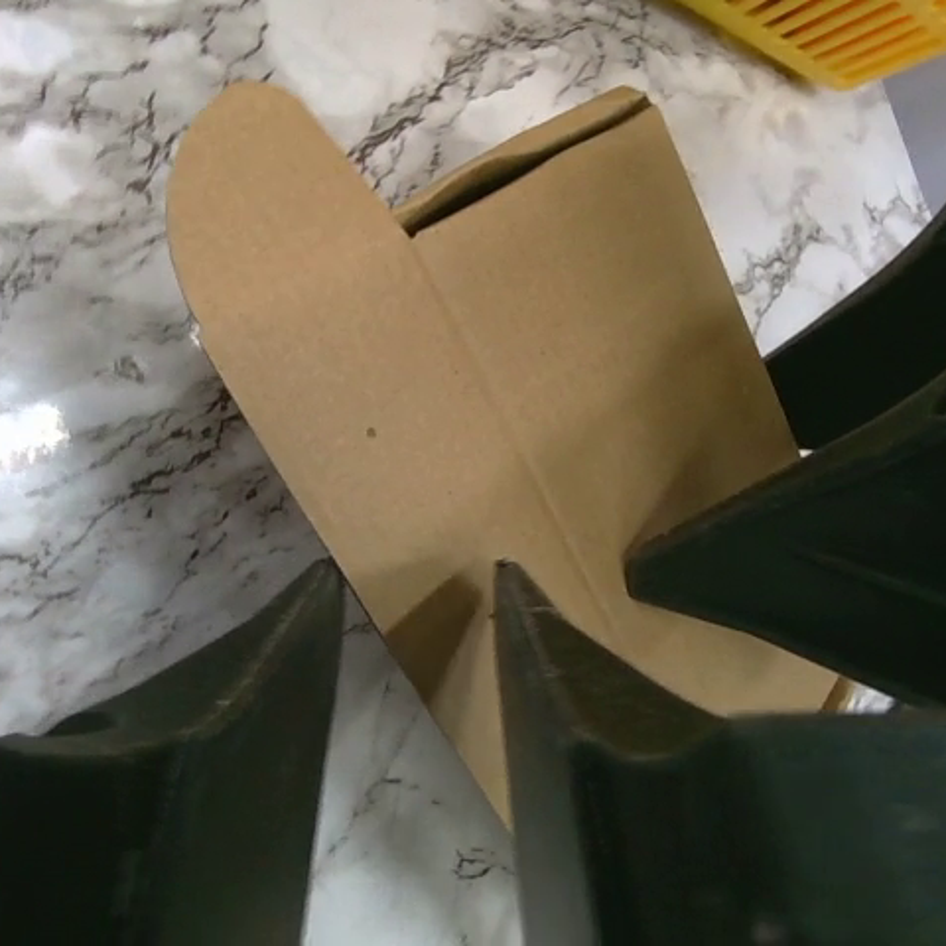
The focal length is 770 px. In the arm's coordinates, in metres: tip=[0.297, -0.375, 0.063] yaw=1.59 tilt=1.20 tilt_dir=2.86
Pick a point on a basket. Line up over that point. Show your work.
Basket: at (844, 44)
Going straight down, the gripper lands at: (415, 579)
Offset right in the picture ≈ 0.234 m
Offset up in the picture ≈ 0.254 m
Picture right, in the arm's axes = (cos(yaw), sin(yaw)) = (cos(1.59), sin(1.59)) = (-0.019, 1.000)
Picture up, in the arm's axes = (-sin(yaw), cos(yaw)) = (-1.000, -0.019)
Move = offset right · picture right + offset up · picture up = 0.234 · (-0.019, 1.000) + 0.254 · (-1.000, -0.019) = (-0.258, 0.229) m
New position = tip + move = (0.297, -0.375) + (-0.258, 0.229) = (0.039, -0.146) m
Distance to move = √((-0.258)² + 0.229²) = 0.345 m
Already lined up (within 0.02 m)? 0.345 ≥ 0.02, so no
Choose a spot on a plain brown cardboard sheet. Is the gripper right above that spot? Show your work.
Plain brown cardboard sheet: at (525, 383)
Going straight down, the gripper lands at: (415, 579)
Offset right in the picture ≈ 0.023 m
Offset up in the picture ≈ 0.043 m
Picture right, in the arm's axes = (cos(yaw), sin(yaw)) = (cos(1.59), sin(1.59)) = (-0.019, 1.000)
Picture up, in the arm's axes = (-sin(yaw), cos(yaw)) = (-1.000, -0.019)
Move = offset right · picture right + offset up · picture up = 0.023 · (-0.019, 1.000) + 0.043 · (-1.000, -0.019) = (-0.043, 0.022) m
New position = tip + move = (0.297, -0.375) + (-0.043, 0.022) = (0.254, -0.353) m
Distance to move = √((-0.043)² + 0.022²) = 0.048 m
Lined up (within 0.02 m)? 0.048 ≥ 0.02, so no
